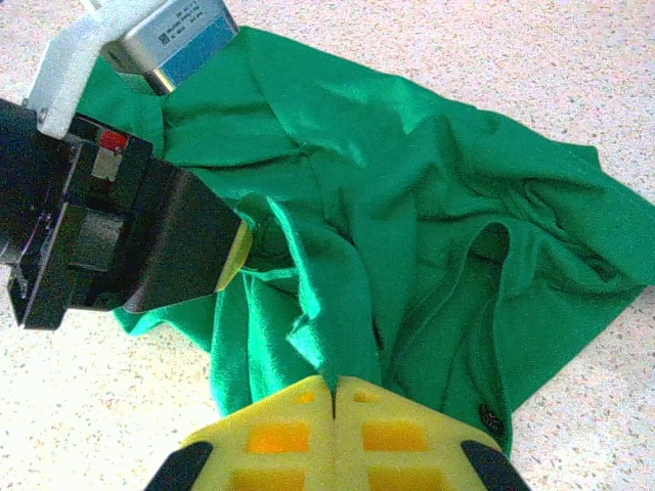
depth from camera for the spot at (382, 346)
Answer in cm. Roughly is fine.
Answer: Approx. 22 cm.
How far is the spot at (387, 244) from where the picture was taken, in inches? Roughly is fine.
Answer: Approx. 9 in.
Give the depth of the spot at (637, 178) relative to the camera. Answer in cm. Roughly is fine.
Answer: Approx. 28 cm.
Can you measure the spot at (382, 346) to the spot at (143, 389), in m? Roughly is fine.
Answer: Approx. 0.17 m.
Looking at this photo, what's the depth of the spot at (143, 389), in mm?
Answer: Approx. 271 mm.
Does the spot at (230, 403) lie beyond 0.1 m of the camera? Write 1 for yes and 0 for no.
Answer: 1
